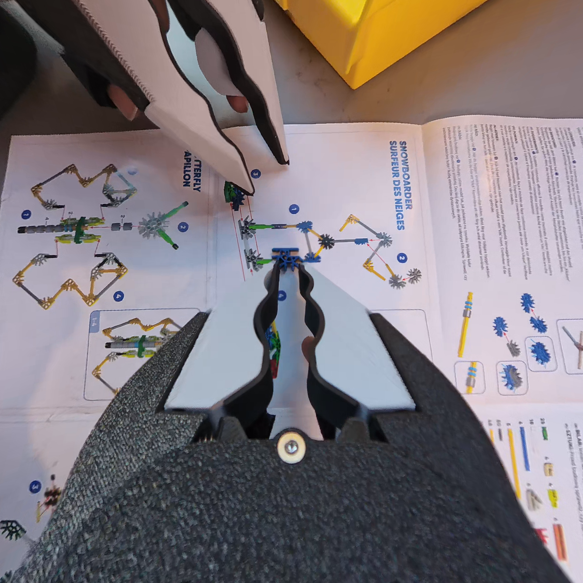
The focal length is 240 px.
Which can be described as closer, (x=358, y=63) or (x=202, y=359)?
(x=202, y=359)

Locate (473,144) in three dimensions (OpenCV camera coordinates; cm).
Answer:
(12.5, -10.1, 16.8)

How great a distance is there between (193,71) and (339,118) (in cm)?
11.2

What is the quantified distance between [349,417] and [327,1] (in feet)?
0.650

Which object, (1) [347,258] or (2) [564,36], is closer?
(1) [347,258]

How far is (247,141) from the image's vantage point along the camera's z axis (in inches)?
6.71

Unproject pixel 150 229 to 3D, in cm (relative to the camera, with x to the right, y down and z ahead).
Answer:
(-9.4, -4.1, 16.3)

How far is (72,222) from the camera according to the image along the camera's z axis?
0.164 metres

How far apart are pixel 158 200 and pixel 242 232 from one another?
6.2 centimetres

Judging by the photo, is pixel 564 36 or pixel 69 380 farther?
pixel 564 36

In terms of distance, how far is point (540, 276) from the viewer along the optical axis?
156 millimetres

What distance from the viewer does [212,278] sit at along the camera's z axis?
158 mm

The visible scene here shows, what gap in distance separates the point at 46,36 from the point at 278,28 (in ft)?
0.573

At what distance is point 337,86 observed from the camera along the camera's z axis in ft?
0.579

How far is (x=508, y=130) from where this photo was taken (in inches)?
6.68

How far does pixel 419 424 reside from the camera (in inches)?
2.37

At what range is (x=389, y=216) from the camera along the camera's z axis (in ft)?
0.533
